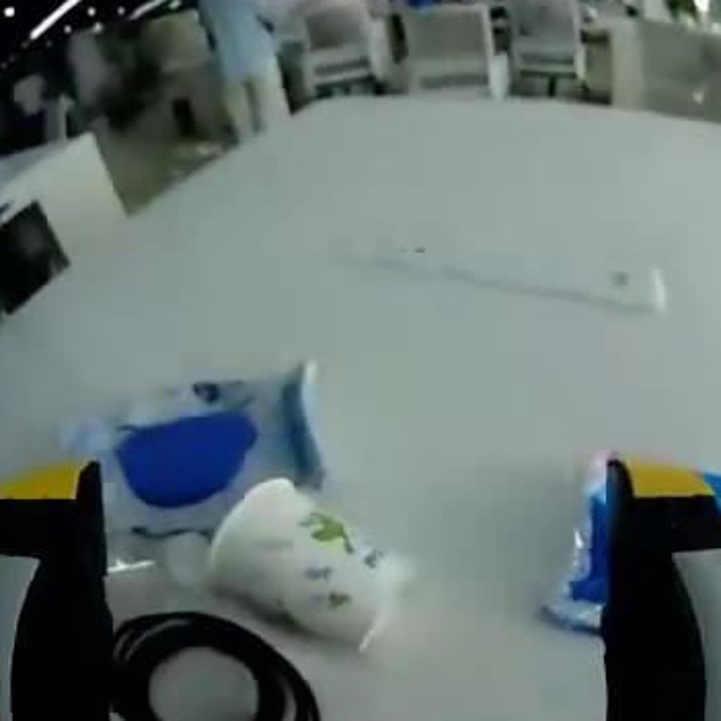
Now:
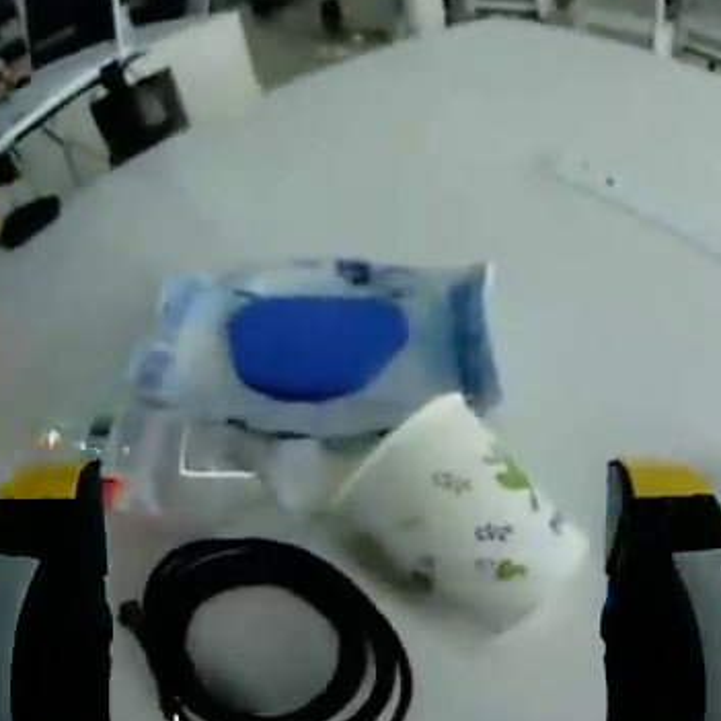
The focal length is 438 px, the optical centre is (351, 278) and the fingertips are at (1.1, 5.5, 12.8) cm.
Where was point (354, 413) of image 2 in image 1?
[222, 506]
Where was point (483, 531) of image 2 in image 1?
[307, 574]
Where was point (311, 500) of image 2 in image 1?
[203, 577]
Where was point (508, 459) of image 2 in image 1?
[326, 519]
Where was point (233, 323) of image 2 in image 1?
[121, 453]
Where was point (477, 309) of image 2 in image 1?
[299, 404]
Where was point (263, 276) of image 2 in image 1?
[138, 409]
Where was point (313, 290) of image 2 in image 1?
[177, 414]
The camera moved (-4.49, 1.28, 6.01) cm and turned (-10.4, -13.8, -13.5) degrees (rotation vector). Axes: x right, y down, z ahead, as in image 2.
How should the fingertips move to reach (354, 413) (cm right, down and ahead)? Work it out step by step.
In image 1: (222, 506)
Lens distortion: too large to triangulate
Depth by eye: about 21.2 cm
Right of the camera: about 0.2 cm
Down from the camera: about 6.8 cm
From the fingertips = (right, down, depth) - fingertips = (0.2, 6.8, 21.2) - (1.1, 5.5, 12.8) = (-0.9, 1.3, 8.4) cm
Is that point where the fingertips would close? no
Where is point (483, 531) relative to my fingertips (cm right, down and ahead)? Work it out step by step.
In image 1: (307, 574)
Lens distortion: too large to triangulate
Depth by eye: about 11.7 cm
Right of the camera: about 4.2 cm
Down from the camera: about 8.0 cm
From the fingertips = (right, down, depth) - fingertips = (4.2, 8.0, 11.7) - (1.1, 5.5, 12.8) = (3.1, 2.5, -1.1) cm
Is that point where the fingertips would close? no
